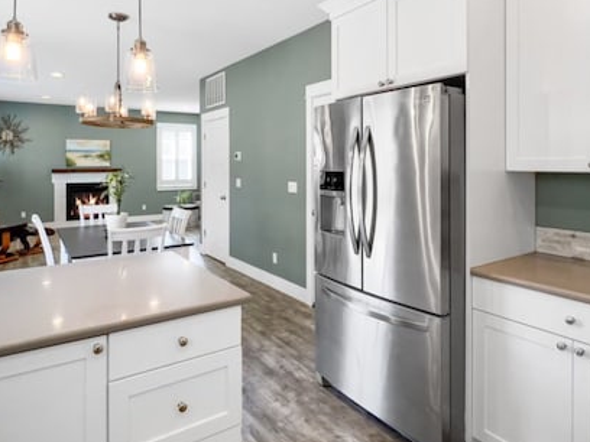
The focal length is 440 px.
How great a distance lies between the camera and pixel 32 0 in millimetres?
3420

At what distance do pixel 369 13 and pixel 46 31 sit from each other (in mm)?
3390

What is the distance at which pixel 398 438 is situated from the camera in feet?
7.35

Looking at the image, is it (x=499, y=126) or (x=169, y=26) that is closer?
(x=499, y=126)

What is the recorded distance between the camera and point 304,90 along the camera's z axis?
418 centimetres

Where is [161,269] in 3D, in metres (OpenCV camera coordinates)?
(-0.61, 0.22, 1.99)

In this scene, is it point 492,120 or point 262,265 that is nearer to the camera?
point 492,120

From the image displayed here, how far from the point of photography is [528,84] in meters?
2.14

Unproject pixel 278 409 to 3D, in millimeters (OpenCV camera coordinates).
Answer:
(-96, 1066, 2488)

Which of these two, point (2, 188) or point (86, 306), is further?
point (2, 188)

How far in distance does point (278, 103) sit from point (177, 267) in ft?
9.82

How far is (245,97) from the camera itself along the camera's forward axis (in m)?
5.26

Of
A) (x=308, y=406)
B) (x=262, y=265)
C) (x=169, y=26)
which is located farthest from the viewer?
(x=262, y=265)

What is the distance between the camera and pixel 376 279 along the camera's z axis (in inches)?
88.2

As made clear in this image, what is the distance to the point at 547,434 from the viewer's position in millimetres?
1812

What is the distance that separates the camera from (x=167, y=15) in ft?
12.3

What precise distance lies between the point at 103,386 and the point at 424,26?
6.81ft

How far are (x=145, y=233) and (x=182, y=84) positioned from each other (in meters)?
4.31

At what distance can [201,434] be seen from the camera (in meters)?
1.54

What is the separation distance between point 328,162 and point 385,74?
0.57 meters

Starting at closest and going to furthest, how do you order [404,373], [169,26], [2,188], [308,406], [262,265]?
1. [404,373]
2. [308,406]
3. [169,26]
4. [262,265]
5. [2,188]

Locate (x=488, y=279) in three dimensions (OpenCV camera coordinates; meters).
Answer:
(0.87, 0.26, 2.01)

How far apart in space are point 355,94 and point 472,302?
1.33 m
